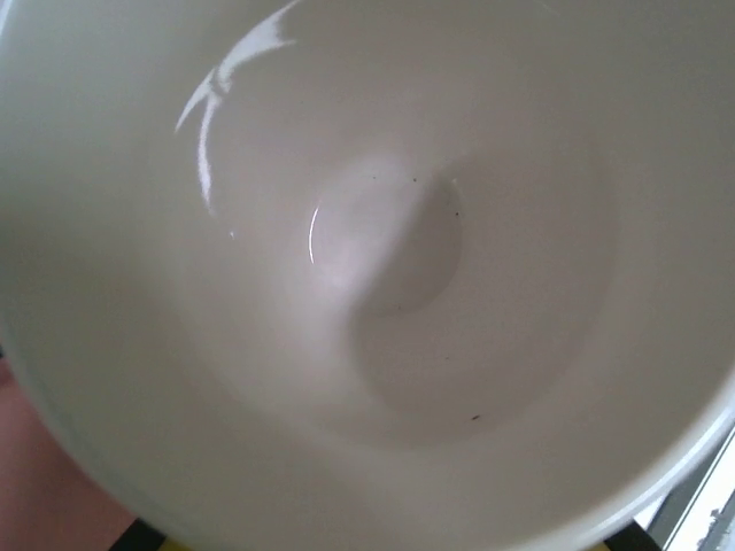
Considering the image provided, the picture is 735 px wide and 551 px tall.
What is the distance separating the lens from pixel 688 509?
163 millimetres
